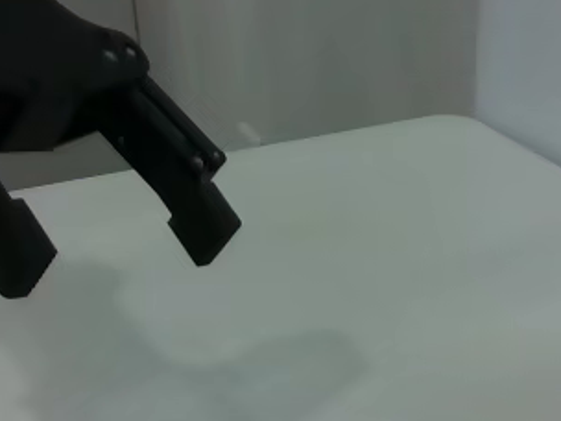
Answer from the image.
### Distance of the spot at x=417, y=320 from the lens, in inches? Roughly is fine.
The spot at x=417, y=320 sits about 23 in away.

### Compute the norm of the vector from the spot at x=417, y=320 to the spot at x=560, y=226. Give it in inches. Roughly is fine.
Best guess: 6 in.

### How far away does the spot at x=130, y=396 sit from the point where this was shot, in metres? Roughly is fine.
That's 0.53 m.

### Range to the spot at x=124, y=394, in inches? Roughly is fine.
21 in, roughly.

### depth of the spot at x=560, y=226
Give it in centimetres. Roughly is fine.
Approximately 69 cm.

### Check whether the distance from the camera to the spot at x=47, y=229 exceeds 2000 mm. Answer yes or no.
No.

